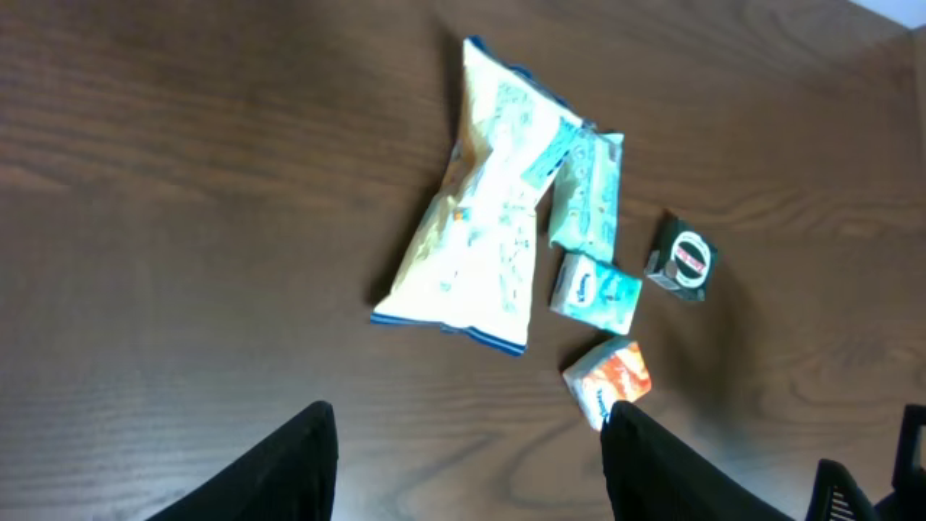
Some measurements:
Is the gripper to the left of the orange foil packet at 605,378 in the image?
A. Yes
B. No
A
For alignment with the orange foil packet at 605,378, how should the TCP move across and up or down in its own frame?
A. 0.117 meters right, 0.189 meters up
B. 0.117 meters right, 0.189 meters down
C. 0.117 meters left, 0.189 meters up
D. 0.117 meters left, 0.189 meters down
B
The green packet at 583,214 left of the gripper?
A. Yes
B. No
B
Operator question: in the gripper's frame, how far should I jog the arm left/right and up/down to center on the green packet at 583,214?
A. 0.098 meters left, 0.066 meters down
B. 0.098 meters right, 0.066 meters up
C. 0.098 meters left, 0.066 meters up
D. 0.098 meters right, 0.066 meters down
D
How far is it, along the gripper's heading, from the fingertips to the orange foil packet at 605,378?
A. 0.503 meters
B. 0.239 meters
B
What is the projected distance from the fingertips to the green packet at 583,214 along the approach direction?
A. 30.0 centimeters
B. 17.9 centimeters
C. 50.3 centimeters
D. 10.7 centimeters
A
